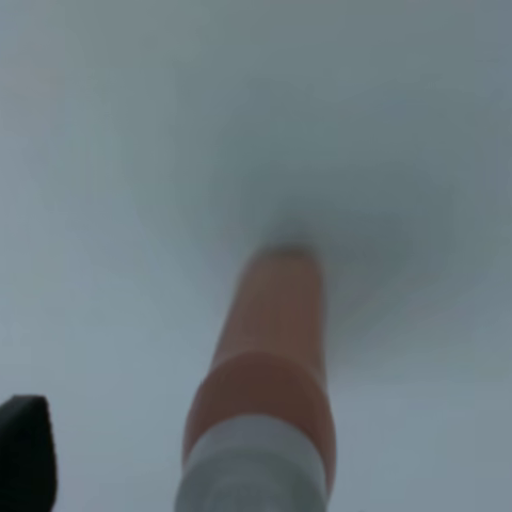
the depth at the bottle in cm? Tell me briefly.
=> The camera sees the bottle at a depth of 11.7cm.
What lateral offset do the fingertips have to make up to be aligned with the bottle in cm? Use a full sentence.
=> Seen from the wrist camera, the bottle is offset from the fingertips by 0.6cm left.
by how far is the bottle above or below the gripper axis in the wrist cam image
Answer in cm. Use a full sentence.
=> From the hand camera's perspective, the bottle is offset from the gripper centerline by 0.2cm down.
